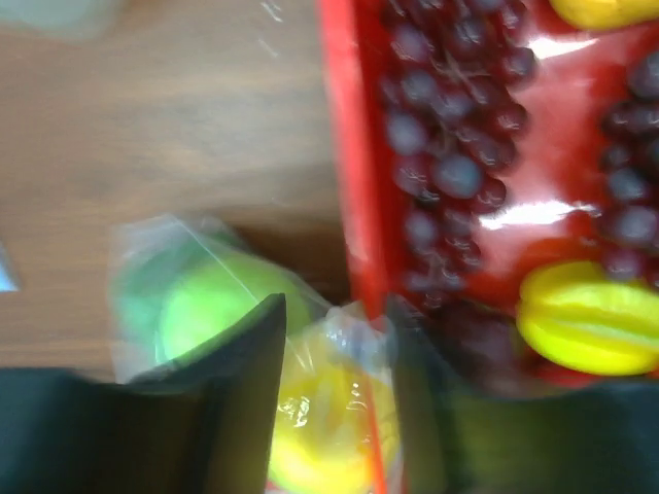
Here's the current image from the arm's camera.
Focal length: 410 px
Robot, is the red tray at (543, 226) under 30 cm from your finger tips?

Yes

